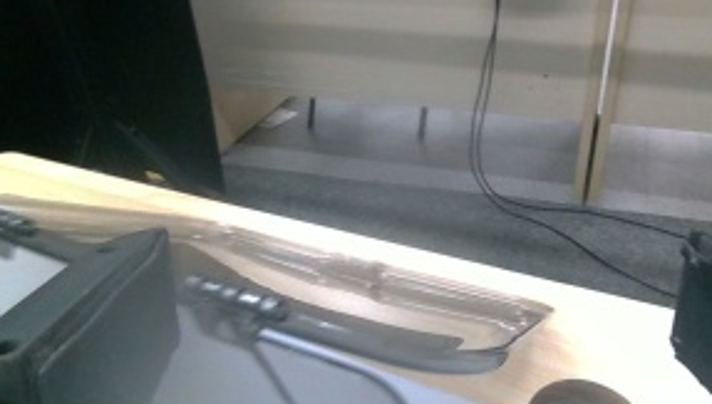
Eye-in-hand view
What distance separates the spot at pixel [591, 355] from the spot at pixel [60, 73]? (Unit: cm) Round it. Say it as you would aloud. One hundred forty-four centimetres
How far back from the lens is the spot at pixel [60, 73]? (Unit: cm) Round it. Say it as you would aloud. One hundred thirty-five centimetres
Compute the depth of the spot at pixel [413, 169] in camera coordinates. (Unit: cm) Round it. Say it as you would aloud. One hundred sixty-four centimetres
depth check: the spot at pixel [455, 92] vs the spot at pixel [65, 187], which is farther The spot at pixel [455, 92]
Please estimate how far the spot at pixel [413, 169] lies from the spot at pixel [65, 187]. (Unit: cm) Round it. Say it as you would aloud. One hundred twenty-six centimetres
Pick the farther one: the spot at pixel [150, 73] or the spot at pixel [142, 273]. The spot at pixel [150, 73]
